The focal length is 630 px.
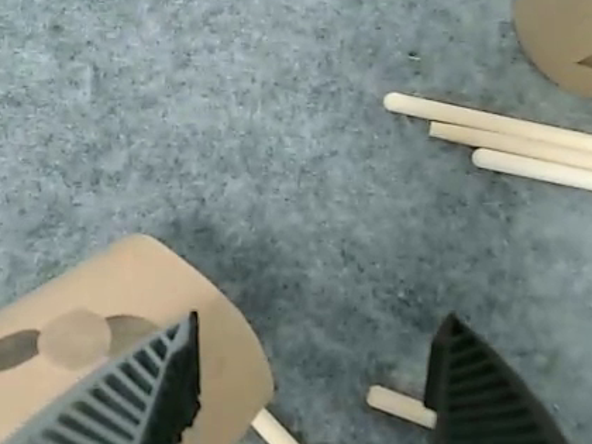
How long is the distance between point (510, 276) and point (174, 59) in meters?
0.11

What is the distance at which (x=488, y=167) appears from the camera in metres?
0.18

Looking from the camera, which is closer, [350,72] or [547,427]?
[547,427]

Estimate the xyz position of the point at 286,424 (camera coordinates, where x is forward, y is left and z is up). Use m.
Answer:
(0.166, 0.002, -0.053)

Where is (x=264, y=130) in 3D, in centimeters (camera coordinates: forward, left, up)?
(18.2, 0.9, 2.6)

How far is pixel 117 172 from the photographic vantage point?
176 mm

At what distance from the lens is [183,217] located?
175mm

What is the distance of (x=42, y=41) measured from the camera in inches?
7.15

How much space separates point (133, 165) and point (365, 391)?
0.09 m

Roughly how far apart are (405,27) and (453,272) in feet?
0.24

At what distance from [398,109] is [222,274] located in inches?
2.70

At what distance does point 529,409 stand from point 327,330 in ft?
0.25

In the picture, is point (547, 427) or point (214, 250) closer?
point (547, 427)

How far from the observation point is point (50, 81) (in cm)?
17.9

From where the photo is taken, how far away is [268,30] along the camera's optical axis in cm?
18.9

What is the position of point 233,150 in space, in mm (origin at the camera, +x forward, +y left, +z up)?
(180, 18, 20)

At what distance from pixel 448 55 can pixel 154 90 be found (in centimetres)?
8.7

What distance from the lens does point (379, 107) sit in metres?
0.19

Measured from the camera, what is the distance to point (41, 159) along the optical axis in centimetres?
17.5

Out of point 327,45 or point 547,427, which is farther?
point 327,45

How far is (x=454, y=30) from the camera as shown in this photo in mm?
194
